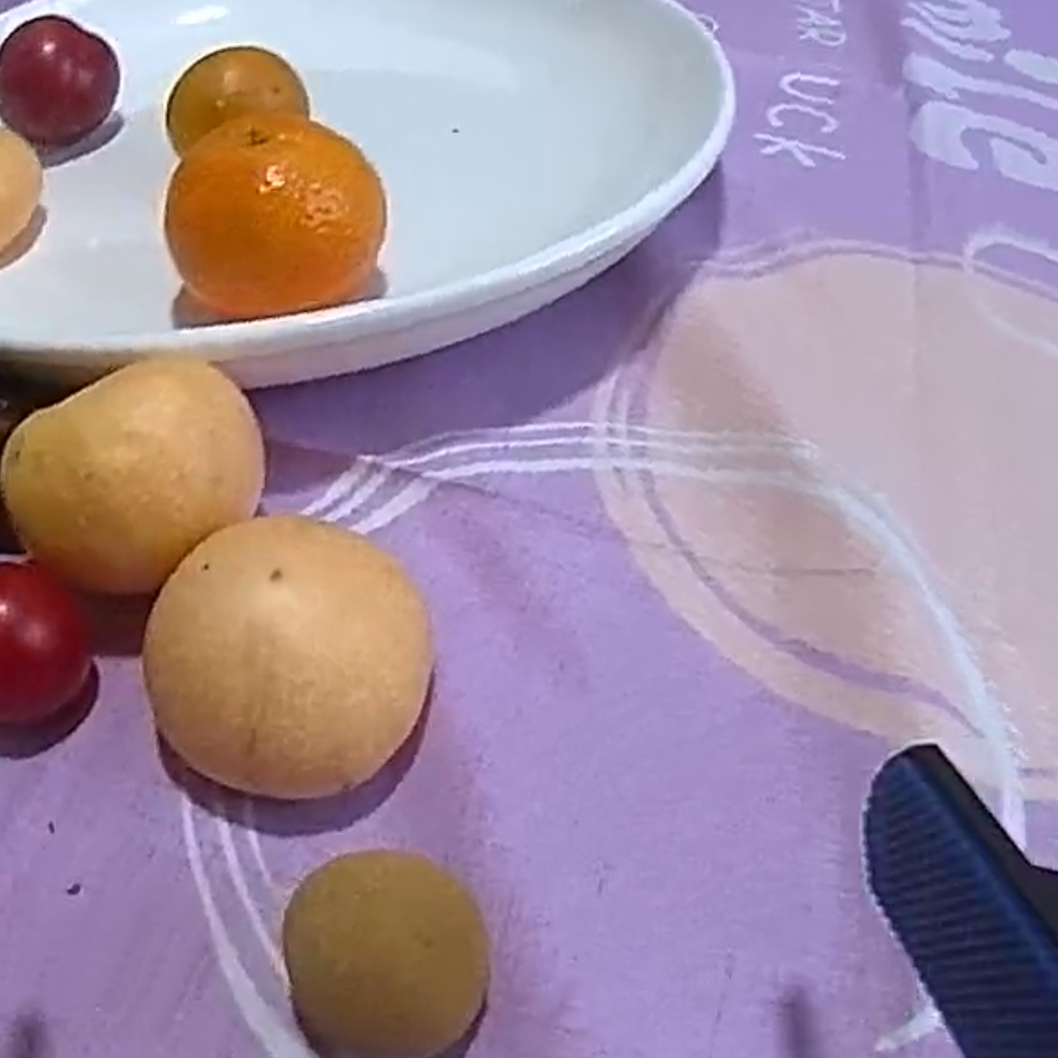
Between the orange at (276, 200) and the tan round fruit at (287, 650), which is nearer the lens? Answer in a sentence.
Comparing the tan round fruit at (287, 650) and the orange at (276, 200), the smaller distance from the camera belongs to the tan round fruit.
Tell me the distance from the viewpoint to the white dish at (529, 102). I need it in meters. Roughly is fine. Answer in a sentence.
Measured from the camera, the white dish at (529, 102) is 0.33 meters away.
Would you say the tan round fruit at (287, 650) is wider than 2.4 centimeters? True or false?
True.
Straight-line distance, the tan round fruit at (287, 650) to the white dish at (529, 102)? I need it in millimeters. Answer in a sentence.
The Euclidean distance from the tan round fruit at (287, 650) to the white dish at (529, 102) measures 224 millimeters.
